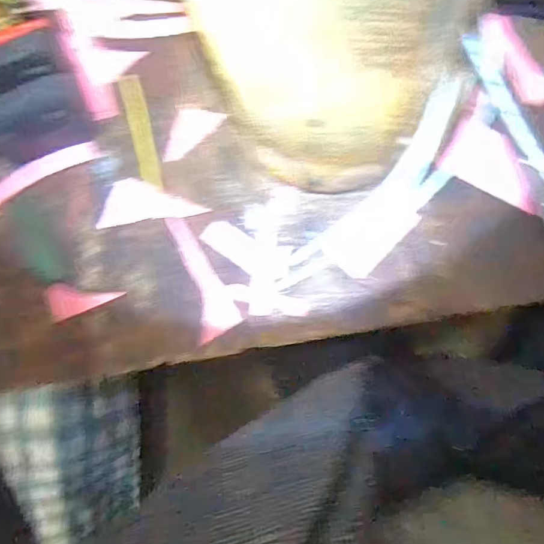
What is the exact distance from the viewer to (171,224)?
447mm

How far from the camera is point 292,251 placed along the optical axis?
42.7cm

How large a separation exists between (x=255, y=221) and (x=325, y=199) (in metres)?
0.070

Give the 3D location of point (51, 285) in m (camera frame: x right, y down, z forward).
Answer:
(-0.216, 0.013, 0.449)

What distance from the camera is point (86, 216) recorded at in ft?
1.491

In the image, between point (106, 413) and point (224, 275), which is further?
point (106, 413)

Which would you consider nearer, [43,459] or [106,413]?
[43,459]

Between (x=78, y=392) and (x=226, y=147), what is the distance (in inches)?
18.33

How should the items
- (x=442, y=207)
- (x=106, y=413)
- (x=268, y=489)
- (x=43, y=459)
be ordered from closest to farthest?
(x=268, y=489)
(x=442, y=207)
(x=43, y=459)
(x=106, y=413)

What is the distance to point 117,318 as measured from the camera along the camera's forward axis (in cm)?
44.3

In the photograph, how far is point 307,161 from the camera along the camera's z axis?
39.9 cm

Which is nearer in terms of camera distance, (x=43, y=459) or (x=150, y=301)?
(x=150, y=301)

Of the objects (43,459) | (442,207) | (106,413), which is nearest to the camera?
(442,207)

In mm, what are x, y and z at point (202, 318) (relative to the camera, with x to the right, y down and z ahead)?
(-66, 45, 433)

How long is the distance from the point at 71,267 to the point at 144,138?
0.489 feet

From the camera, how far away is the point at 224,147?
0.452 m

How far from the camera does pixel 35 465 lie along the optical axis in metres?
0.647

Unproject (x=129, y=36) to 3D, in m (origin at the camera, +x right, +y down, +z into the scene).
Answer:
(-0.151, -0.250, 0.485)

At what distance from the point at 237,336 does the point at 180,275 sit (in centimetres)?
8.3

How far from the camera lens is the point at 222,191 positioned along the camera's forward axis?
0.448m

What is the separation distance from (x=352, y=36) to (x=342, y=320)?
253 mm

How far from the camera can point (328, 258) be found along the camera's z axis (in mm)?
423

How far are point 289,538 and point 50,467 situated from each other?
1.963ft
